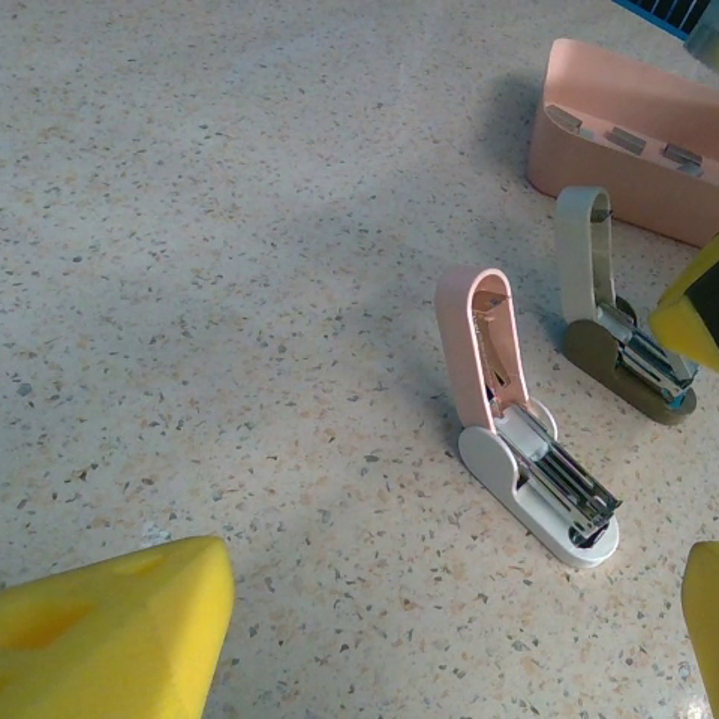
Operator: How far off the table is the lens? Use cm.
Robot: 18.8
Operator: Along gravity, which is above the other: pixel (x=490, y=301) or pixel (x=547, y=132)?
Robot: pixel (x=490, y=301)
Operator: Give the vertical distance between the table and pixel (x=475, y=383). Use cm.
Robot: 3.9
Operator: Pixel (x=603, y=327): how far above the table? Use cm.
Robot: 2.4
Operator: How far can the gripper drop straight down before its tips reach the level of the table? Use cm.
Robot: 9.7
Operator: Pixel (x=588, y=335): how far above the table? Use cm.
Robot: 1.7
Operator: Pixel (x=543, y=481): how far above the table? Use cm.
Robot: 1.8
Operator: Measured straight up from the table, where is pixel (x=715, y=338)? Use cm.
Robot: 6.1
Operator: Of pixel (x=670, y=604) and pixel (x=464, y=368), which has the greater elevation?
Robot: pixel (x=464, y=368)
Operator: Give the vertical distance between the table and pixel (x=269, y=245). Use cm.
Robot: 0.0
